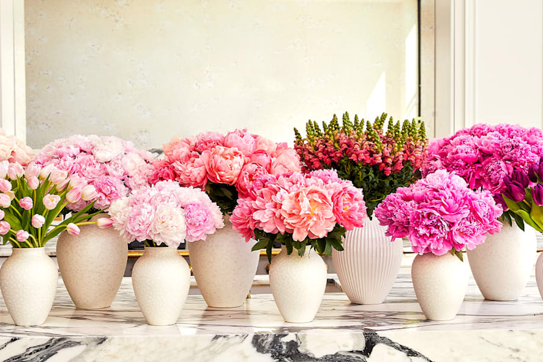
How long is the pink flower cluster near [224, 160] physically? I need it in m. Probably 0.38 m.
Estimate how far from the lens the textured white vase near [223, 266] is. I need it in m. 2.46 m.
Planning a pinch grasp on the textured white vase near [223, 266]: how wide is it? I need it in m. That'd be about 0.18 m.
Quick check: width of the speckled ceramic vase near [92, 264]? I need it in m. Maybe 0.18 m.
